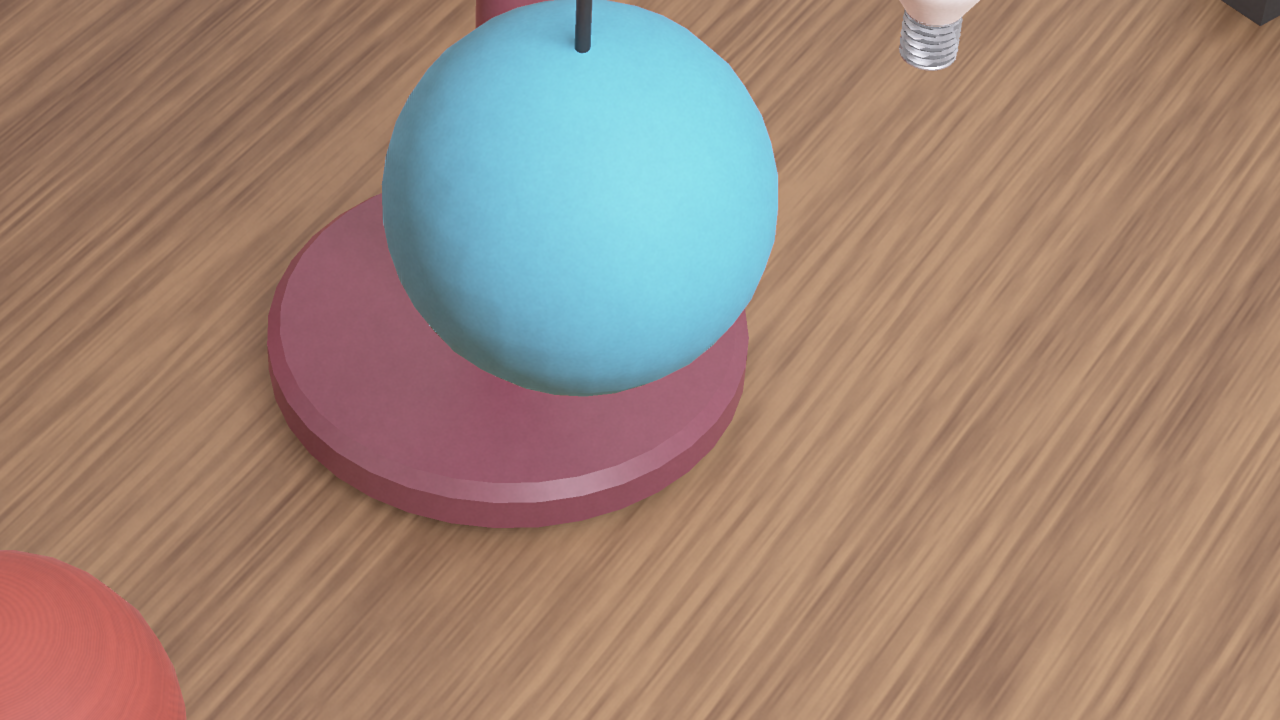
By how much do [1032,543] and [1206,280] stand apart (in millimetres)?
100

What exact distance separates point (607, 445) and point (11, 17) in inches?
8.79

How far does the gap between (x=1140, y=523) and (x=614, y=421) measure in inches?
4.66

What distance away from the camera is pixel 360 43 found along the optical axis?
76.1 cm

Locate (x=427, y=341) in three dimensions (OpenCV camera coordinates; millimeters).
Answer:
(-48, -4, 664)

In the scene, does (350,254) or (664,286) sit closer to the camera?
(664,286)

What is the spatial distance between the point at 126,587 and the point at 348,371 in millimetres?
70

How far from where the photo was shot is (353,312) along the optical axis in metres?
0.669

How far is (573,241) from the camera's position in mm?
465

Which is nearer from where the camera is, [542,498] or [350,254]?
[542,498]

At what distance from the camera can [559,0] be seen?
491mm

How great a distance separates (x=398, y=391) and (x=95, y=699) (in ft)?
0.464

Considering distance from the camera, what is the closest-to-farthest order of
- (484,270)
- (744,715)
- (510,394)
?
(484,270)
(744,715)
(510,394)

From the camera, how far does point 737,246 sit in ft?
1.571

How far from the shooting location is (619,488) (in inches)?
25.19

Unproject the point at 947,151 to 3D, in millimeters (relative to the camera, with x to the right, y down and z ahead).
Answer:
(77, -52, 741)

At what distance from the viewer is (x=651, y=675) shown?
616 mm

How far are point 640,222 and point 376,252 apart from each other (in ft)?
0.743

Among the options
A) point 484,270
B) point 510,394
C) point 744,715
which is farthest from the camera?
point 510,394

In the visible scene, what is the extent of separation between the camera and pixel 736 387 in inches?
26.05

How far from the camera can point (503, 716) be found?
606 mm

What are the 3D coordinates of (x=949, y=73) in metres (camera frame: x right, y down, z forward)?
(0.080, -0.074, 0.763)
